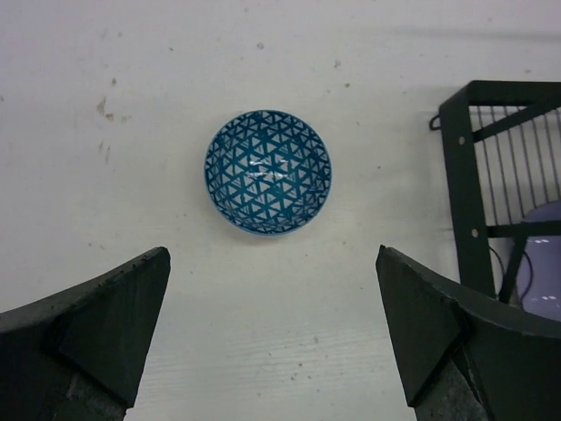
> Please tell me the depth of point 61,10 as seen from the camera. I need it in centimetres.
About 37.9 cm.
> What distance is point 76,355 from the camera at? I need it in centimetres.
About 8.2 cm.
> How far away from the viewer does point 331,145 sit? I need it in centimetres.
About 39.4 cm.
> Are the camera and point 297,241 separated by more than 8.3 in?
Yes.
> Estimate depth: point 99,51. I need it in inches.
About 14.9 in.
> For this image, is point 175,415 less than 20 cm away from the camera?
No.
